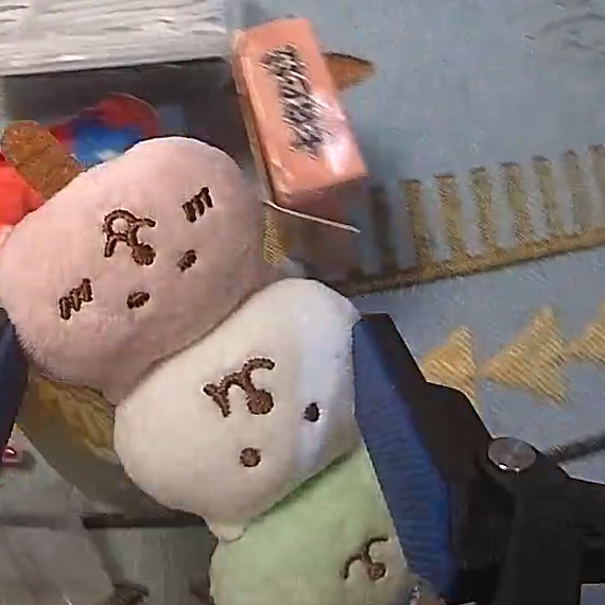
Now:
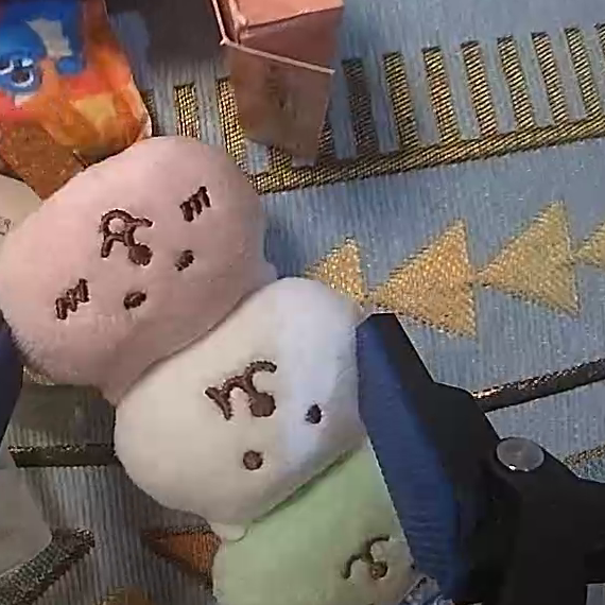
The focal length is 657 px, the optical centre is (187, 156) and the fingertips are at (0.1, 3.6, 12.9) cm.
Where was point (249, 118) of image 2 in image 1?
[287, 238]
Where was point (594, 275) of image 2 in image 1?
[580, 368]
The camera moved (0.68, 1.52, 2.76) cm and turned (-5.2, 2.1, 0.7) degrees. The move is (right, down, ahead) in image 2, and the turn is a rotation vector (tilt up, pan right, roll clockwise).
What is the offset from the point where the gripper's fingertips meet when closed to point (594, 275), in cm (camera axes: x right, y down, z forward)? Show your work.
Same point in image 1: (580, 368)
Lens distortion: too large to triangulate
Estimated depth ≈ 13.6 cm
Right of the camera ≈ 9.9 cm
Down from the camera ≈ 2.9 cm
Offset = (right, down, depth) - fingertips = (9.9, 2.9, 13.6) - (0.1, 3.6, 12.9) = (9.8, -0.7, 0.7) cm
Between the fingers? no
